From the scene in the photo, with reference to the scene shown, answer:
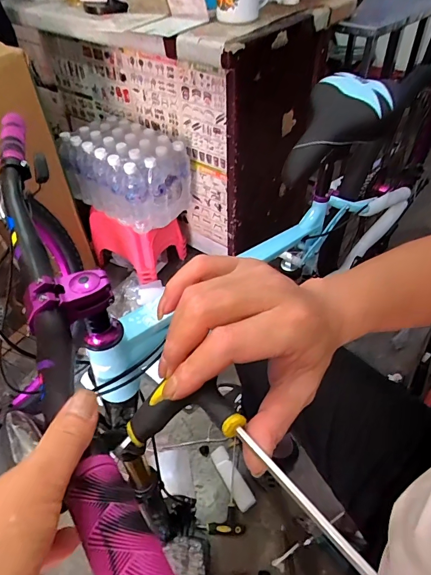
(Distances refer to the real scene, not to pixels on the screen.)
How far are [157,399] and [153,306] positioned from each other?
0.983 feet

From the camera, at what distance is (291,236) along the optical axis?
770 mm

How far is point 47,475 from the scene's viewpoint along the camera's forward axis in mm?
174

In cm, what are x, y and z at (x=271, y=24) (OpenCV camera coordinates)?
(13.7, -64.0, 94.1)

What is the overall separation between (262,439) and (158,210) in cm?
101.4

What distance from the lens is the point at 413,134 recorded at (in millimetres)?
1246

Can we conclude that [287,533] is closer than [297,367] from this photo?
No

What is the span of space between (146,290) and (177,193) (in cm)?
33.1

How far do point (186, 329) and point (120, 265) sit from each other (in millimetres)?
1282

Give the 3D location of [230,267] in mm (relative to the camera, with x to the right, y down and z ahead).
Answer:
(10, -13, 260)

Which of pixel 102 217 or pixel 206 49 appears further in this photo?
pixel 102 217

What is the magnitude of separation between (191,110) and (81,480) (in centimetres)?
106.2

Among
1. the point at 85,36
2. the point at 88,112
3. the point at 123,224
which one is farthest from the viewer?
the point at 88,112

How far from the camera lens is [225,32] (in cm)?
84.2

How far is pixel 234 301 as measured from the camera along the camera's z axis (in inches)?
8.74

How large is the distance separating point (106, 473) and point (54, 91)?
156.3 cm

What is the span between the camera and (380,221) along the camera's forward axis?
109.4 centimetres

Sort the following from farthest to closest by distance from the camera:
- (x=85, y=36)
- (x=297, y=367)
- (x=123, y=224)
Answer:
(x=123, y=224) > (x=85, y=36) > (x=297, y=367)

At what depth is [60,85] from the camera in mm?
1386

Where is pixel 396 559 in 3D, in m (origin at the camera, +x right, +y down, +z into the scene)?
(0.178, 0.267, 0.369)

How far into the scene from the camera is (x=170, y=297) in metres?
0.258

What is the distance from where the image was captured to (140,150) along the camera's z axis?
1.074 m

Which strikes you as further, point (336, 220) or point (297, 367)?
point (336, 220)
